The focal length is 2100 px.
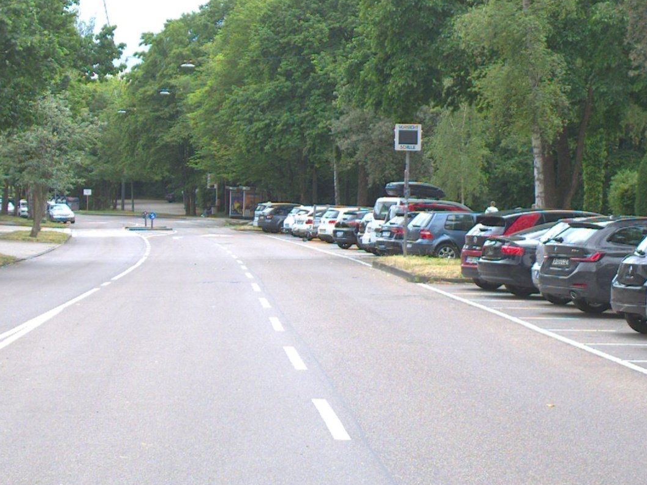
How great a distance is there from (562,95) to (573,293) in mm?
17494

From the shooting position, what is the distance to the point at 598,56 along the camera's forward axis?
56097 mm

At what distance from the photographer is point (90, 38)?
2058 inches

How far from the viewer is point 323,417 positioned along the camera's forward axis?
1568 cm

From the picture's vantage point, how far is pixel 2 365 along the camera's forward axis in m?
19.9

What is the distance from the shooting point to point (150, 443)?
13.8m

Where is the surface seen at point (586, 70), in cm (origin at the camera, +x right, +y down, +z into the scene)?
(695, -453, 5566)

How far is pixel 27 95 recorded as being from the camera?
5131 cm

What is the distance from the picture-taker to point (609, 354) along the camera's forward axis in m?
22.8

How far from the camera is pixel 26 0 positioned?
45.3m

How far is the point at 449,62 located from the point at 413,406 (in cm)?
3972

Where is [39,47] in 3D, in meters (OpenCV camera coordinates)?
(-6.01, -4.10, 44.32)

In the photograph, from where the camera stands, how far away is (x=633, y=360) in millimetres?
21961

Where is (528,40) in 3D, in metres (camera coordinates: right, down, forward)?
(4.62, -4.52, 47.47)
